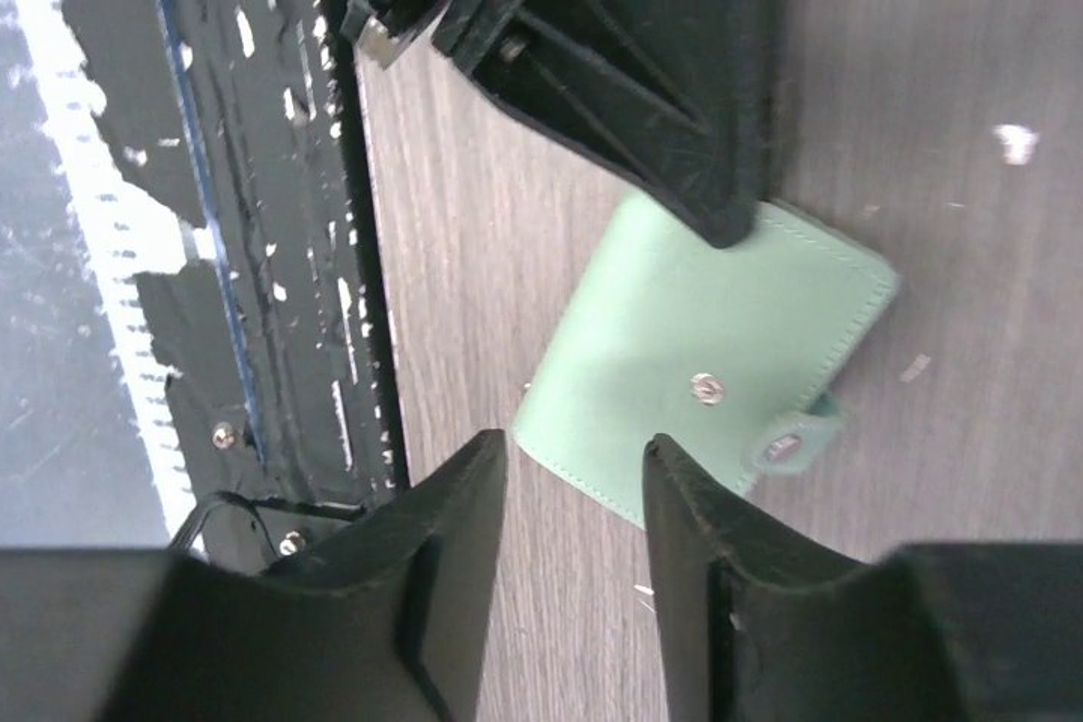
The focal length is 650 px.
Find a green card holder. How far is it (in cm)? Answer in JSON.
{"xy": [704, 342], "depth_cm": 18.5}
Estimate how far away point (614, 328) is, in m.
0.196
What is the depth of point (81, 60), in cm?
23.3
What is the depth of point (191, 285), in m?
0.255
